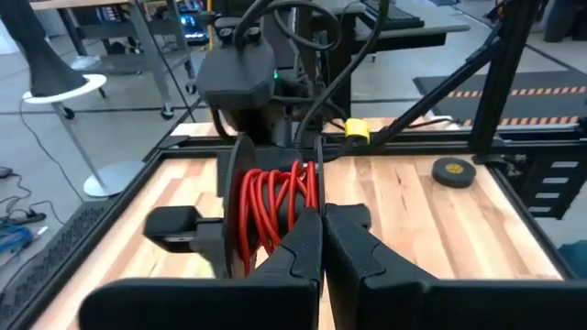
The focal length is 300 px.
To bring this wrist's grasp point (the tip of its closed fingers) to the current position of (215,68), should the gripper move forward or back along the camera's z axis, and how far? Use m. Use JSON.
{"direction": "forward", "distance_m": 0.115}

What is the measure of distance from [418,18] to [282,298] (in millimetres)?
1070

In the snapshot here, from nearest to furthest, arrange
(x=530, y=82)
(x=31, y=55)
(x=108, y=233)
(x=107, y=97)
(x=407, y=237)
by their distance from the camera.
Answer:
(x=407, y=237), (x=108, y=233), (x=31, y=55), (x=530, y=82), (x=107, y=97)

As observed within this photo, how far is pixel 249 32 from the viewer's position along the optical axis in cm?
23.6

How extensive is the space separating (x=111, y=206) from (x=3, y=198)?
2.013m

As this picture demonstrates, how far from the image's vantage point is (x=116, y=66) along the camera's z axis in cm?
271.8

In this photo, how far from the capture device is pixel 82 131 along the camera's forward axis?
2595mm

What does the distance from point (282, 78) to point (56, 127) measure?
3.212m

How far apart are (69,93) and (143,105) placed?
149.0 centimetres

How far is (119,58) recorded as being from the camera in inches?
113.58

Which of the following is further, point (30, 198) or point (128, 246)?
point (30, 198)

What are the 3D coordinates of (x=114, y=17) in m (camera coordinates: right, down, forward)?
(-1.810, -1.494, 2.926)

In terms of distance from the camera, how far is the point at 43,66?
4.877ft

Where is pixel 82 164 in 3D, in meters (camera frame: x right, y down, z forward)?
(-1.565, -0.024, 2.153)

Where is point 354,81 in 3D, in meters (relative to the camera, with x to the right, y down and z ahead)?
(0.591, -0.874, 2.991)

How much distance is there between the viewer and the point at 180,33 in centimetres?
294.1

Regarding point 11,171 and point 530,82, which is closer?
point 11,171

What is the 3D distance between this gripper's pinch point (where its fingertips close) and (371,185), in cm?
49.9

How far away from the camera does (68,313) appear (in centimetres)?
42.0

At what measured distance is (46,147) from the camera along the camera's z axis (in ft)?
7.848

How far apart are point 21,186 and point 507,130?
2.687 metres

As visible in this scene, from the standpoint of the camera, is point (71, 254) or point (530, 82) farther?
point (530, 82)

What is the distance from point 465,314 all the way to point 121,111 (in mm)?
3390

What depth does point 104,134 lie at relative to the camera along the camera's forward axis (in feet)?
8.259

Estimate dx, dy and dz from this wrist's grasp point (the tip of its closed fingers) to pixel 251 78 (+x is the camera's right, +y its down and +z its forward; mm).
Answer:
(-42, -84, 107)

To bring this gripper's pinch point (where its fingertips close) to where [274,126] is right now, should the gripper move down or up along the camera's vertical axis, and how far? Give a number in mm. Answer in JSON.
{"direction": "up", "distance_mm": 56}

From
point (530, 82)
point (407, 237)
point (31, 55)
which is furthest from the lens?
point (530, 82)
